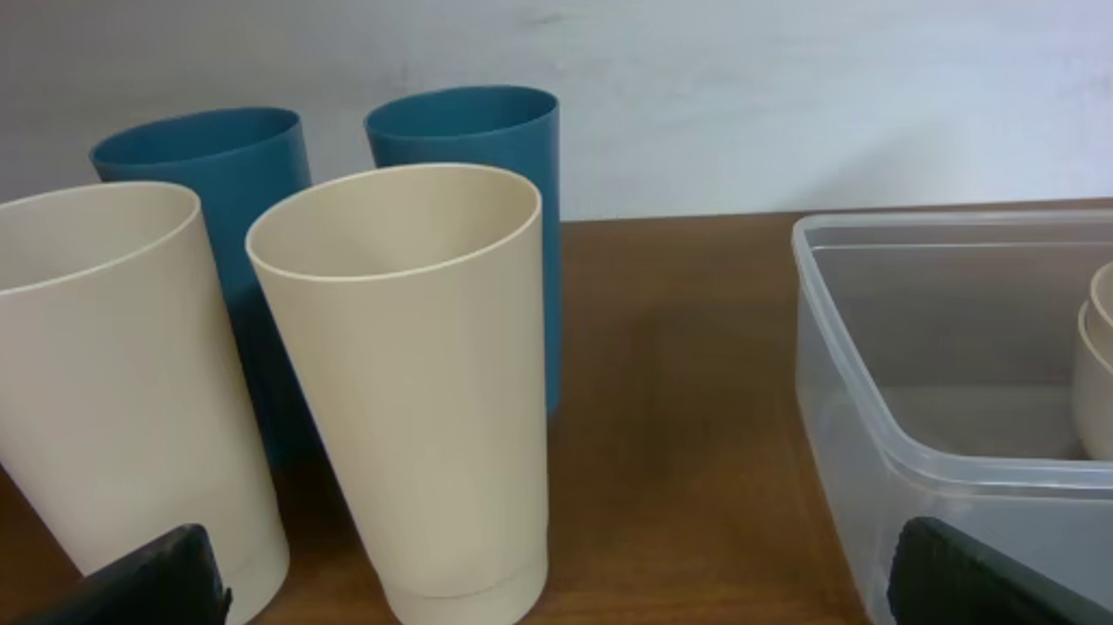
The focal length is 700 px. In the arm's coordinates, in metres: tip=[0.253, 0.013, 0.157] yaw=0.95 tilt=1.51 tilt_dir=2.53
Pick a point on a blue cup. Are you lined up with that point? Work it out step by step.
Blue cup: at (491, 107)
Where the gripper would land if lowered straight down: below the picture
Error right in the picture ≈ -0.037 m
Error up in the picture ≈ 0.286 m
Picture right, in the arm's axes = (cos(yaw), sin(yaw)) = (cos(0.95), sin(0.95)) = (0.582, 0.813)
Picture up, in the arm's axes = (-sin(yaw), cos(yaw)) = (-0.813, 0.582)
Move = error right × picture right + error up × picture up = -0.037 × (0.582, 0.813) + 0.286 × (-0.813, 0.582) = (-0.254, 0.136) m
Target = tip + move = (0.253, 0.013) + (-0.254, 0.136) = (-0.001, 0.149) m
Distance to move = √((-0.254)² + 0.136²) = 0.288 m
Lined up (within 0.02 m)? 0.288 ≥ 0.02, so no
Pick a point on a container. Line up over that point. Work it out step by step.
Container: at (943, 295)
Where the gripper would land if lowered straight down: below the picture
Error right in the picture ≈ 0.191 m
Error up in the picture ≈ 0.256 m
Picture right, in the arm's axes = (cos(yaw), sin(yaw)) = (cos(0.95), sin(0.95)) = (0.582, 0.813)
Picture up, in the arm's axes = (-sin(yaw), cos(yaw)) = (-0.813, 0.582)
Move = error right × picture right + error up × picture up = 0.191 × (0.582, 0.813) + 0.256 × (-0.813, 0.582) = (-0.097, 0.304) m
Target = tip + move = (0.253, 0.013) + (-0.097, 0.304) = (0.156, 0.317) m
Distance to move = √((-0.097)² + 0.304²) = 0.319 m
Lined up before the move (within 0.02 m)? 0.319 ≥ 0.02, so no
